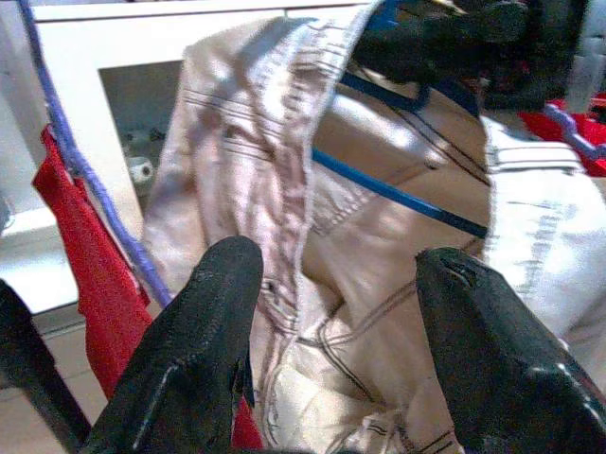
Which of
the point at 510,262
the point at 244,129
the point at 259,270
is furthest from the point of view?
the point at 244,129

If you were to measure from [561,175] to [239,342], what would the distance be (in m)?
0.174

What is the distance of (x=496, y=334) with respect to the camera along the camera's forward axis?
0.211 feet

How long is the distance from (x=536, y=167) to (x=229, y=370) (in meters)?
0.171

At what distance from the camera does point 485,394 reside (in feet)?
0.215

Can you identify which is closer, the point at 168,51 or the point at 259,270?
the point at 259,270

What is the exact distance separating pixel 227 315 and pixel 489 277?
51 mm

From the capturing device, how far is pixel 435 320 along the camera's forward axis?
87 millimetres

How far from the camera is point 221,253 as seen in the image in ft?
0.285

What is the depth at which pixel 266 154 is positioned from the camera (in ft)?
0.800

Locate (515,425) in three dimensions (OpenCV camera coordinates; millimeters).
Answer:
(34, 32, 62)

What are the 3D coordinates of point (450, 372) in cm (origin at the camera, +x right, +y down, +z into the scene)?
(3.0, 3.0, 7.9)

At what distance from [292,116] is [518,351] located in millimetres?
192

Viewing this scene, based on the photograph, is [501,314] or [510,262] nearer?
[501,314]

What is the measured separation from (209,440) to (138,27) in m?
0.606

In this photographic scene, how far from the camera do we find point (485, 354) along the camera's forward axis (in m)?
0.066

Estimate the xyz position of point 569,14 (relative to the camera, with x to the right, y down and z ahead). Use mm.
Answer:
(116, -93, 168)

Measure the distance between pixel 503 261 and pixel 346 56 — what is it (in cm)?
13.2

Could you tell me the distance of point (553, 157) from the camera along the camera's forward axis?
179 mm

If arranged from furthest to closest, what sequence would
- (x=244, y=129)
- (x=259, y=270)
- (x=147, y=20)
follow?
(x=147, y=20), (x=244, y=129), (x=259, y=270)

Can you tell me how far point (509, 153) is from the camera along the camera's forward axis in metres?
0.180

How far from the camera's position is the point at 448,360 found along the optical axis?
0.262 feet

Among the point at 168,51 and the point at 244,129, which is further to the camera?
the point at 168,51
